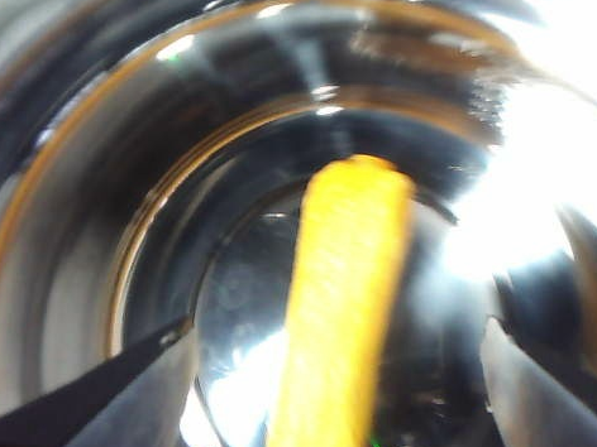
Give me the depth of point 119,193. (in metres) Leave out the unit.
0.221
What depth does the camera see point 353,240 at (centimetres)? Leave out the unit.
19.7
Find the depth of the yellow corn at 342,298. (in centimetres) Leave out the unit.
19.5
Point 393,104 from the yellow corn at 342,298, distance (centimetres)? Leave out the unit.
8.5
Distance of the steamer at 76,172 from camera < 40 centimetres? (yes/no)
yes
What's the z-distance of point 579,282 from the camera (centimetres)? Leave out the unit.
20.0
